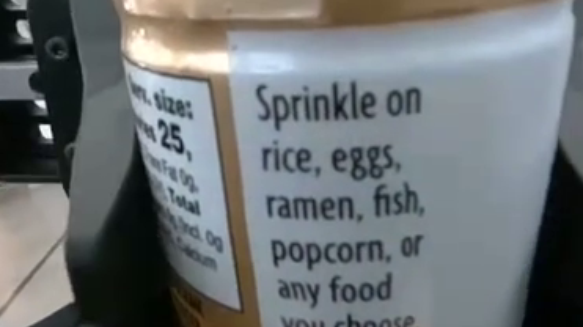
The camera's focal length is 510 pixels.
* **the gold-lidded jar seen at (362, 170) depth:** 54 mm.
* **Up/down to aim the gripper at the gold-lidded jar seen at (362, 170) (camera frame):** Up.
